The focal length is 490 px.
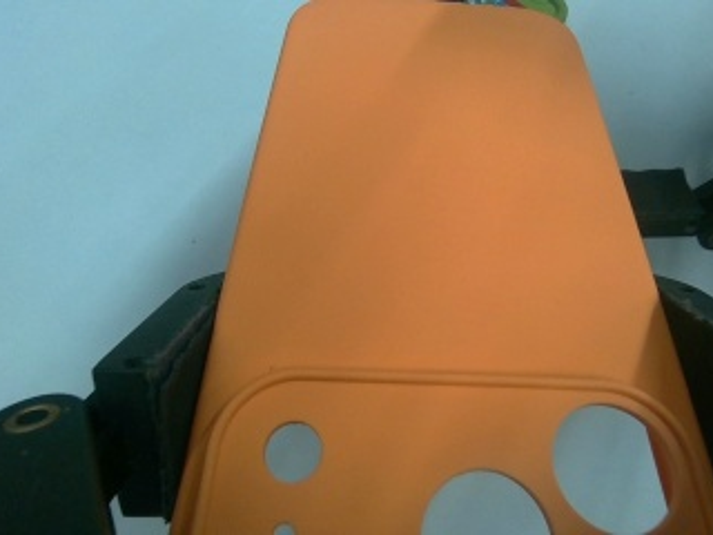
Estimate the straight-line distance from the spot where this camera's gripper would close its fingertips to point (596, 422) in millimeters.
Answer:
102

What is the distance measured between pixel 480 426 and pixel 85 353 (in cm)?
15.1

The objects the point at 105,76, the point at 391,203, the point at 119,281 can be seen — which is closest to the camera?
the point at 391,203

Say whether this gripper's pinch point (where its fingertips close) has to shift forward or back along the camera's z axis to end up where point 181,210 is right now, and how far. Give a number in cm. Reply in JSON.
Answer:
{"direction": "forward", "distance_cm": 8.5}

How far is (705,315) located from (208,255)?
6.41 inches

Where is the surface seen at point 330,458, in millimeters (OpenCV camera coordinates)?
(-3, 25, 64)

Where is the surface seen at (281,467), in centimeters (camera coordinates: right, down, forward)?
(-2.4, 6.4, 15.8)

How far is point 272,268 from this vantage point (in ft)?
0.263

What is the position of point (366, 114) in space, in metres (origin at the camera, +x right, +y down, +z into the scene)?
(0.002, -0.030, 0.095)

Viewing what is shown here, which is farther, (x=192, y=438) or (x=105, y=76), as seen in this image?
(x=105, y=76)

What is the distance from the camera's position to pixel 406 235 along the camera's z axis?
8.2 centimetres

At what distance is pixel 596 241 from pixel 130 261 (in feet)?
0.538

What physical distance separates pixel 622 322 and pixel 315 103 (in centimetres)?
6.9

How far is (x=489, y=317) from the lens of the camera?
74mm

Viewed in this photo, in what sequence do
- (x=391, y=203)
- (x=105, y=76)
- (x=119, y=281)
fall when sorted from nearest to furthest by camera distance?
(x=391, y=203) < (x=119, y=281) < (x=105, y=76)

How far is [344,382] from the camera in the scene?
0.069m

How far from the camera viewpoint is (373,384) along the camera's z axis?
0.069 meters

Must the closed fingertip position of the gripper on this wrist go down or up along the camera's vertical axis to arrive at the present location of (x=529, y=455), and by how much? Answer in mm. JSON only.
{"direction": "down", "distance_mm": 18}

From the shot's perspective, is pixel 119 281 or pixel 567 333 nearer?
pixel 567 333

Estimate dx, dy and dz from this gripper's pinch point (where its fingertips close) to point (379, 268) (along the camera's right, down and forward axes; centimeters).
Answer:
(-1.4, -0.7, -3.3)

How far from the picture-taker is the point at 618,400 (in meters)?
0.067

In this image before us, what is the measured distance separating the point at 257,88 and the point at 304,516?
207 mm

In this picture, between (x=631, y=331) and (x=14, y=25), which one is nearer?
(x=631, y=331)

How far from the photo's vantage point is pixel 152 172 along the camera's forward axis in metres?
0.205

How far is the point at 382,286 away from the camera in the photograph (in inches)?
3.06

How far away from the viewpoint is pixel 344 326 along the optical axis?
0.074 metres
